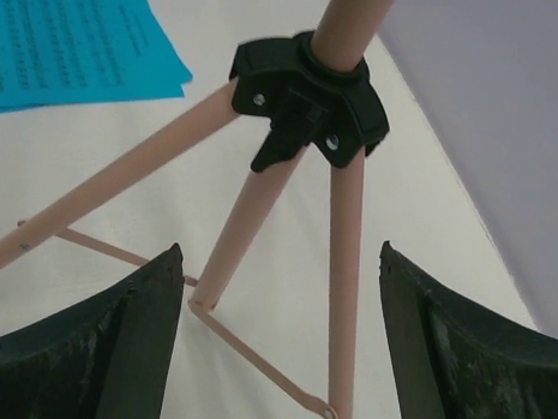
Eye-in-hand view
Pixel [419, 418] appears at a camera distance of 0.102 metres.
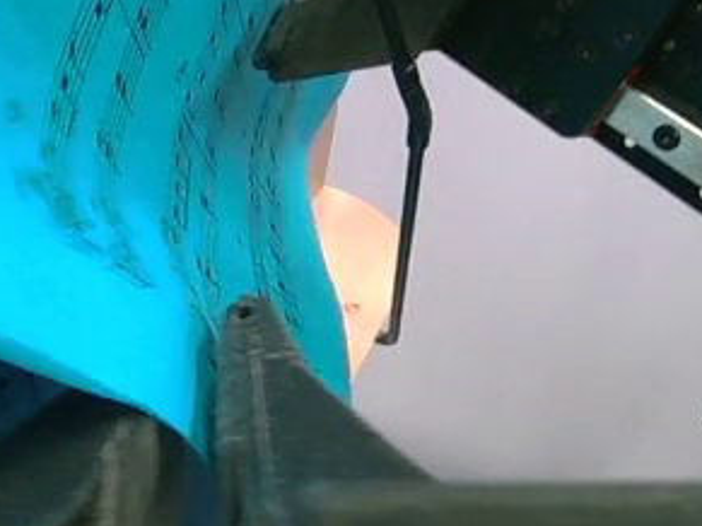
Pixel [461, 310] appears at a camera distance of 0.819 metres.
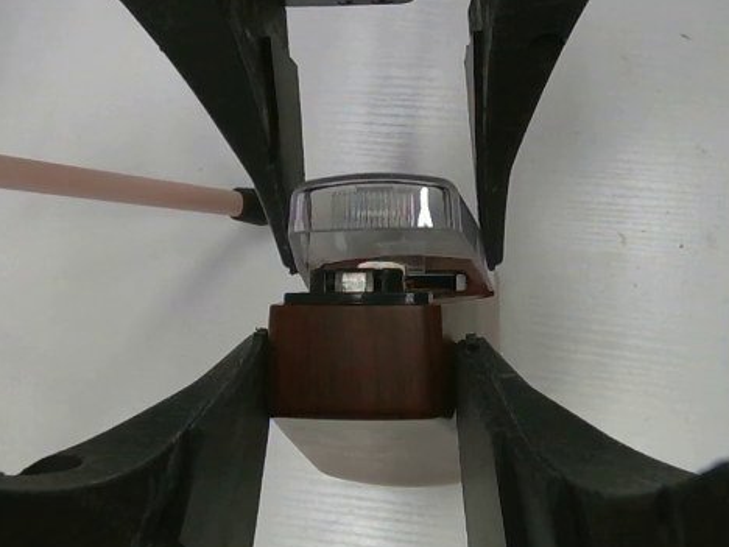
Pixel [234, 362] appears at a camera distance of 0.126 metres.
